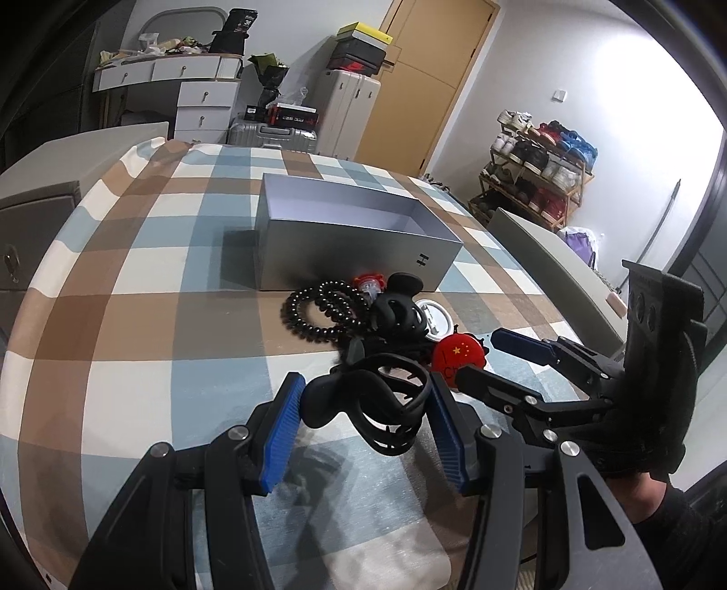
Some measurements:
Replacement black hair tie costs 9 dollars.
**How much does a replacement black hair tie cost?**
It costs 9 dollars.

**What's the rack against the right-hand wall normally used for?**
Storing shoes

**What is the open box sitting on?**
The open box is sitting on the checked cloth.

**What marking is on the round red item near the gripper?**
It has yellow stars on it.

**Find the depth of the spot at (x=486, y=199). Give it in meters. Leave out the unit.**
1.682

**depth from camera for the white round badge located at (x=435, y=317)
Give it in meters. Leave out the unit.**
0.236

